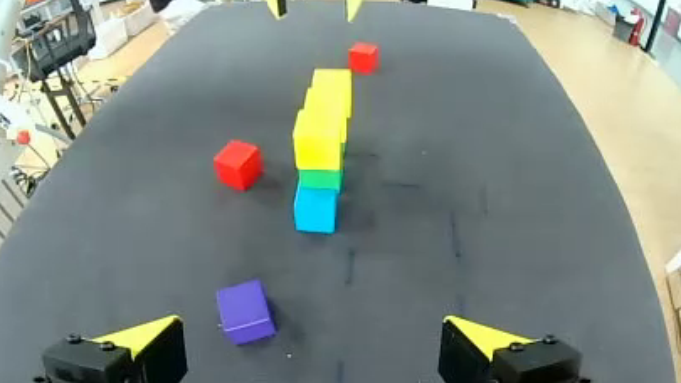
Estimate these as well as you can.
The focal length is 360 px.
Estimate how far from the lens the green cube at 327,180 is. Report lengths in centimeters. Reply in plain English. -> The camera sees the green cube at 327,180 at a depth of 26.1 cm.
Does the yellow cube at 316,138 measure wider than 2 cm across? -> Yes
Is the purple cube at 241,303 farther from the camera than the red cube at 237,167, or is it the other way around? Reply in plain English. -> Between the purple cube at 241,303 and the red cube at 237,167, the more distant from the lens is the red cube.
Distance of the yellow cube at 316,138 from the lens in centimeters? Reply in plain English. -> The z-distance from the camera to the yellow cube at 316,138 is 22.7 cm.
Quick check: the red cube at 237,167 wider than 9.4 cm? -> No
